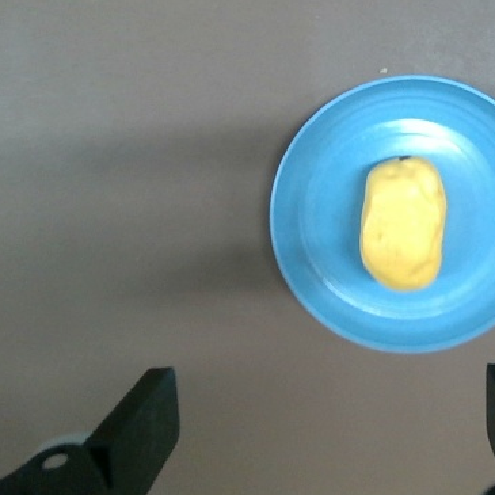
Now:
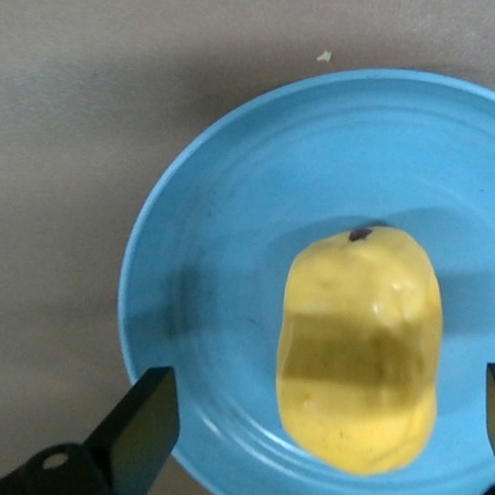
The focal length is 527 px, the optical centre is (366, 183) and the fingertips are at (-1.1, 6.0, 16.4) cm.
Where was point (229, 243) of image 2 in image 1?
[328, 172]
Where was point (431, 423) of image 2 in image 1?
[439, 259]
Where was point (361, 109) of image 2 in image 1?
[402, 97]
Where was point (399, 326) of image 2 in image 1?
[427, 197]
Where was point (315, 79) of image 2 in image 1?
[380, 80]
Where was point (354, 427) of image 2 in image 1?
[404, 249]
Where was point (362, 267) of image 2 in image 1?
[408, 170]
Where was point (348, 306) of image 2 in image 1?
[401, 187]
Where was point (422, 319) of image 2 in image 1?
[437, 197]
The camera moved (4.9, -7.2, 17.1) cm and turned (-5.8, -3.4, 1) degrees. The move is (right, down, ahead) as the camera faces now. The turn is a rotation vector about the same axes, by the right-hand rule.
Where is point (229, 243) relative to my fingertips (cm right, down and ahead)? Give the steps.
Same point in image 1: (328, 172)
Lens distortion: small
With the camera's turn undone = (328, 172) rotated by (5.8, 3.4, -1) degrees = (359, 119)
Disparity in x = 359 - 229 = 130 px
Pixels from centre = 359 - 366 = -7 px
Depth = (focal length * move right - pixels from centre * move ahead) / disparity = (527 * 4.9 - (-7) * 17.1) / 130 = (2582.3 - (-119.7)) / 130 = 2702 / 130 = 20.8 cm
Right of the camera = (x - centre x) * depth / focal length = (229 - 366) * 20.8 / 527 = -5.4 cm
Down from the camera = (y - centre y) * depth / focal length = (243 - 183) * 20.8 / 527 = 2.4 cm
Offset = (right, down, depth) - fingertips = (-5.4, 2.4, 20.8) - (-1.1, 6.0, 16.4) = (-4.3, -3.6, 4.4) cm
Would closing now pinch that exact spot? no
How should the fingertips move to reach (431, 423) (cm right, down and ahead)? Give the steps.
Same point in image 1: (439, 259)
Lens distortion: small
With the camera's turn undone = (439, 259) rotated by (5.8, 3.4, -1) degrees = (471, 204)
Disparity in y = 204 - 423 = -219 px
Pixels from centre = 204 - 183 = 21 px
Depth = (focal length * move down - pixels from centre * move ahead) / disparity = (527 * (-7.2) - 21 * 17.1) / (-219) = (-3794.4 - 359.1) / (-219) = -4153.5 / (-219) = 19.0 cm
Right of the camera = (x - centre x) * depth / focal length = (431 - 366) * 19.0 / 527 = 2.3 cm
Down from the camera = (y - centre y) * depth / focal length = (423 - 183) * 19.0 / 527 = 8.7 cm
Offset = (right, down, depth) - fingertips = (2.3, 8.7, 19.0) - (-1.1, 6.0, 16.4) = (3.4, 2.7, 2.6) cm
Would closing now pinch that exact spot? no
